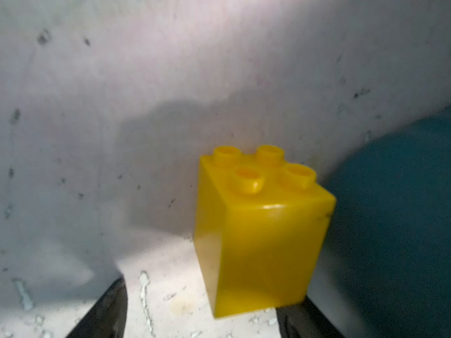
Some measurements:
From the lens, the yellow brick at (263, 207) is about 5.6 cm away.
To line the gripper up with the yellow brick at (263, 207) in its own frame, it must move 5.2 cm up.
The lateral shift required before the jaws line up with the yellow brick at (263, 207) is 1.6 cm right.
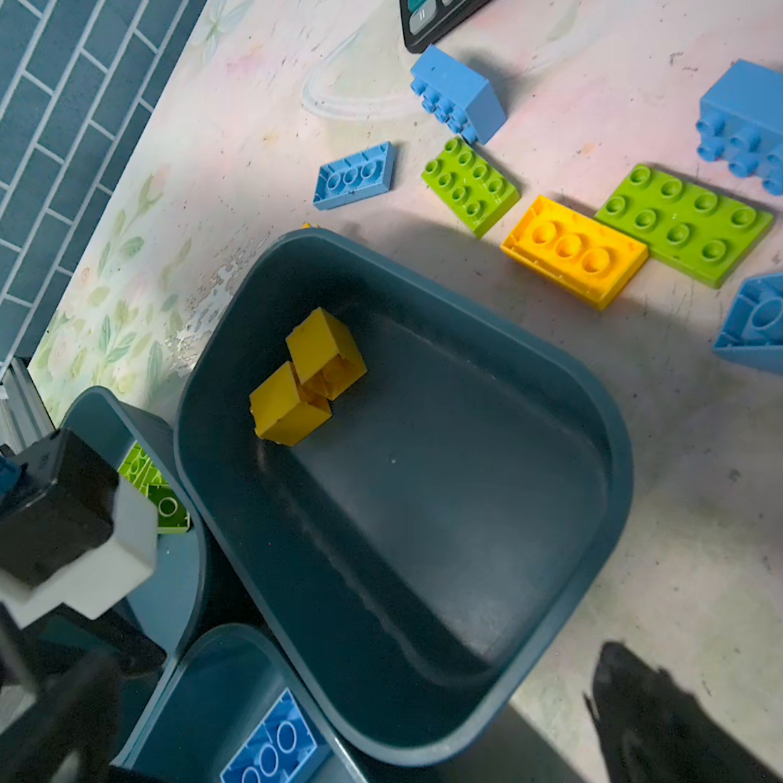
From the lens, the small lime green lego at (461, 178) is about 29.7 cm away.
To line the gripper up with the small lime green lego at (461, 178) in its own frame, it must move 6.6 cm up.
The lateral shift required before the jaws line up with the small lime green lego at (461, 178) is 7.6 cm right.
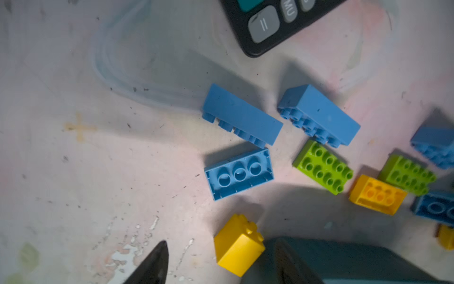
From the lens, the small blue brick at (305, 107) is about 12.9 cm away.
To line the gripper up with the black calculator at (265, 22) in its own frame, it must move 11.6 cm up.
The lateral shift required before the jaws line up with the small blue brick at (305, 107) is 7.0 cm right.
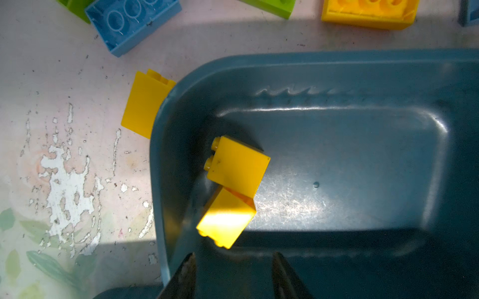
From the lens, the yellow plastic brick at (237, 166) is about 12.2 cm away.
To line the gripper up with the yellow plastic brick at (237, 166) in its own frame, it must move 3.1 cm up.
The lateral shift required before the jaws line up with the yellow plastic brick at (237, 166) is 0.4 cm right.
